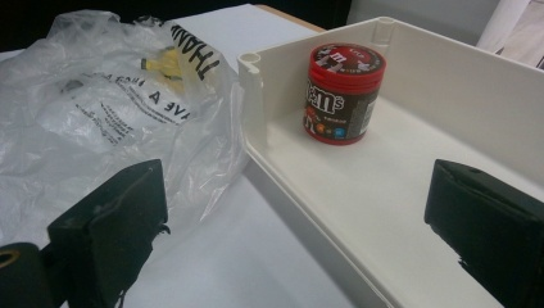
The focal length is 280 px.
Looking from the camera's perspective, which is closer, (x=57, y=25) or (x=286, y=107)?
(x=286, y=107)

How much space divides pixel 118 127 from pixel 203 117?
0.101 m

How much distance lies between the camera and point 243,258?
0.609 feet

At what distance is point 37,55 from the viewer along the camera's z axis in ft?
0.980

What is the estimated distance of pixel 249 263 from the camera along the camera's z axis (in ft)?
0.602

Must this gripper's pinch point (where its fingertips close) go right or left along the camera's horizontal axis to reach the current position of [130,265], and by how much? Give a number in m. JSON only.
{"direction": "left", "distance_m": 0.042}

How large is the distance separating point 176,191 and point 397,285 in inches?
6.08

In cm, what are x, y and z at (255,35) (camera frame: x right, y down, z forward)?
(-2.4, -19.7, 45.8)

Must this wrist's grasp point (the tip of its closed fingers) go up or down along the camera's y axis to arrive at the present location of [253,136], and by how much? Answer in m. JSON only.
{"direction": "up", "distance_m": 0.023}

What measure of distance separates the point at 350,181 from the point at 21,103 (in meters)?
0.280

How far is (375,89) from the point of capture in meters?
0.229

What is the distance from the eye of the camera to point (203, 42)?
0.303 metres

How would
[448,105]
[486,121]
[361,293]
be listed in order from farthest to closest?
1. [448,105]
2. [486,121]
3. [361,293]

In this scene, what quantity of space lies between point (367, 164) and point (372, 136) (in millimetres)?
41

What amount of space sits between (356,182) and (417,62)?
0.154 metres

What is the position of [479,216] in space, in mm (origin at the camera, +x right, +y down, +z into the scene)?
(55, 16, 73)

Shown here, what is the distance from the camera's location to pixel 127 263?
63 millimetres

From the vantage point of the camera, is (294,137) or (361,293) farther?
(294,137)

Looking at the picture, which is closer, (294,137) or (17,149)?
(17,149)

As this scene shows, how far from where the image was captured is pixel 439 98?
28.1 centimetres

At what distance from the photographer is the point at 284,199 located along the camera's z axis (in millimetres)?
220

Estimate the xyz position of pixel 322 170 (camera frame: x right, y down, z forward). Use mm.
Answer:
(45, 13, 243)

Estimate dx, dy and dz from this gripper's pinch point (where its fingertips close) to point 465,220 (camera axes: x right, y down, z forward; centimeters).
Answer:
(4.6, 1.0, -3.5)

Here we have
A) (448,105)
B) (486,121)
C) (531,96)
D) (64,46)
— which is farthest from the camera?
(64,46)

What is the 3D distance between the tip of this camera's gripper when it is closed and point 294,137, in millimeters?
161

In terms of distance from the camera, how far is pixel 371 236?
0.653 ft

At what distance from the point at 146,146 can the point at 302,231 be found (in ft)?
0.442
